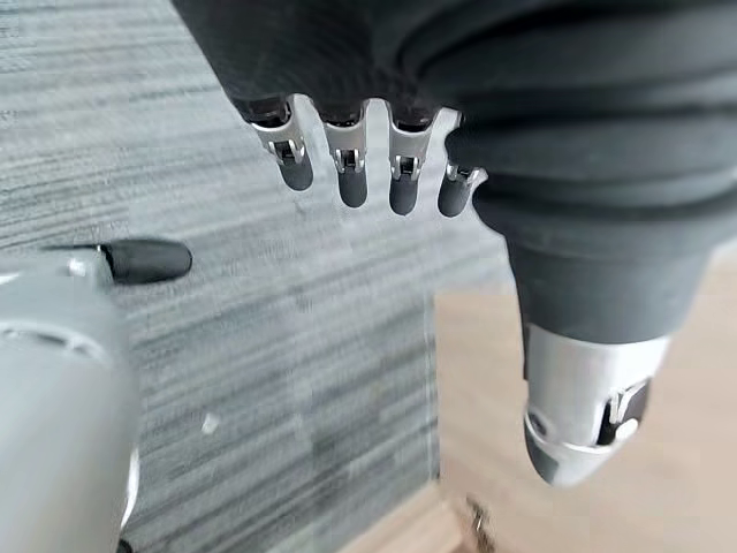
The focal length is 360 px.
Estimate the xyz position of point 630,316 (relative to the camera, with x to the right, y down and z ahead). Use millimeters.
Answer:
(40, 3, 57)

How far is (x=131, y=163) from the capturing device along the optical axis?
1.701 ft

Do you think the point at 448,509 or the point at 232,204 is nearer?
the point at 232,204

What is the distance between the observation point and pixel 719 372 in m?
0.327

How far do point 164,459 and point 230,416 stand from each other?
0.346ft

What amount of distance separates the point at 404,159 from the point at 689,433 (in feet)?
1.319

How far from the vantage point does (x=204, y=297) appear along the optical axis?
56.4 cm

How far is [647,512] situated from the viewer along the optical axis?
1.264 feet

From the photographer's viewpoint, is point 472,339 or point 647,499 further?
point 472,339

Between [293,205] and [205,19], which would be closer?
[205,19]

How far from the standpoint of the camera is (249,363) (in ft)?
1.955

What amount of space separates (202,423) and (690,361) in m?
0.630

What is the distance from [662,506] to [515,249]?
472mm

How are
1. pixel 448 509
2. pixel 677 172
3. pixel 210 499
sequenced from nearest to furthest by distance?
pixel 677 172 → pixel 210 499 → pixel 448 509

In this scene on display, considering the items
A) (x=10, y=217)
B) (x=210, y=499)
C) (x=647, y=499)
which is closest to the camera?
(x=647, y=499)

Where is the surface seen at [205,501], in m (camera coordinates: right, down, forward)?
(-0.269, 0.325, 0.570)

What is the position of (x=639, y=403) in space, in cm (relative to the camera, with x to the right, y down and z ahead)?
(5.1, 2.1, 6.9)

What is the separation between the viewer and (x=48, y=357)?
0.188m

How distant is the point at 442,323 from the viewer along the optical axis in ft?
2.269

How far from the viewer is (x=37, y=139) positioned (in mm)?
470

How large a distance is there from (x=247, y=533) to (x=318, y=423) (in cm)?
20.5

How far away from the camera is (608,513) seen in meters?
0.425

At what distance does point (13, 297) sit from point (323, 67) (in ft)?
0.957
